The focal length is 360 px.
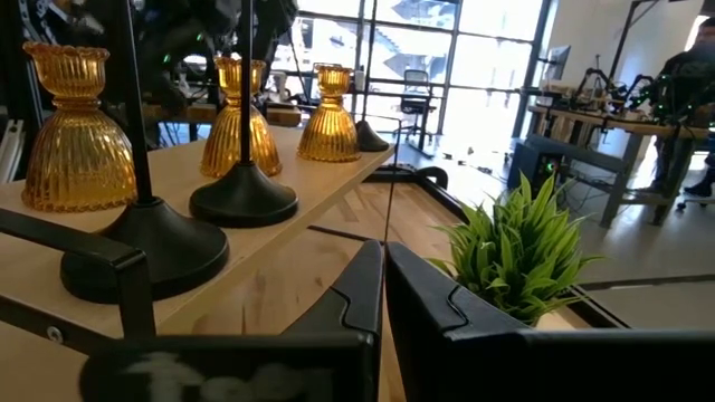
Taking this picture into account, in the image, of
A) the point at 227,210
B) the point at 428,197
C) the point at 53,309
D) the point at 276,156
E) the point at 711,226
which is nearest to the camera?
the point at 53,309

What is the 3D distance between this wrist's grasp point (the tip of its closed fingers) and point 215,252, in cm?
9.6

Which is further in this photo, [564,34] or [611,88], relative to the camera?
[564,34]

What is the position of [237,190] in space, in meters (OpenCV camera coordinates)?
(-0.072, -0.005, 0.224)

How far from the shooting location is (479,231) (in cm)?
29.1

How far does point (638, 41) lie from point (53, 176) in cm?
465.3

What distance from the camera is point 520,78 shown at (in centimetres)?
459.1

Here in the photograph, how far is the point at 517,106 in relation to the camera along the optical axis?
460.5cm

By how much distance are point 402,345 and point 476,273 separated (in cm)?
21.5

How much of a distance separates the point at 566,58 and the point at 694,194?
1866mm

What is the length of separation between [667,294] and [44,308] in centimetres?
286.9

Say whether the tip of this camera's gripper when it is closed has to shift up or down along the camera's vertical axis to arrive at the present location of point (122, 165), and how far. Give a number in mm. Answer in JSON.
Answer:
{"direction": "up", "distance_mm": 39}

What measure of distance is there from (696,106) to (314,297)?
146.49 inches

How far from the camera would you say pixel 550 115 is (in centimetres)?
366.6

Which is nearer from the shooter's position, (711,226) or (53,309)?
(53,309)

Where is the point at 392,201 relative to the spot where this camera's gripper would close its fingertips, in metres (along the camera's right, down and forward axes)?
(0.064, -0.012, 0.596)

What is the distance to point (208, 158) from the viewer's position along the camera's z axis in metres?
0.299

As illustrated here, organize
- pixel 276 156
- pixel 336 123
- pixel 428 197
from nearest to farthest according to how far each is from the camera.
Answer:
pixel 276 156
pixel 336 123
pixel 428 197

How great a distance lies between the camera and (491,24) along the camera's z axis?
14.384 feet

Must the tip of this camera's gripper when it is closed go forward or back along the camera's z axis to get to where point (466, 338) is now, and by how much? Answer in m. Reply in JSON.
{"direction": "back", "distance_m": 0.052}

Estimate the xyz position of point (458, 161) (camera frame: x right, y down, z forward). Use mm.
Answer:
(1372, -485, 4799)

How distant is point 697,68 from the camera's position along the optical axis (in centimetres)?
274.9

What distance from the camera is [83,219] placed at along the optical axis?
207 mm

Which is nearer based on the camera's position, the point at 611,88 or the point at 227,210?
the point at 227,210

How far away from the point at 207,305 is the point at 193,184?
0.464 feet

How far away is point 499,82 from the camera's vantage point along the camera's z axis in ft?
15.294

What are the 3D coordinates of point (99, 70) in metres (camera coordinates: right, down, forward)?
(-0.154, -0.077, 0.219)
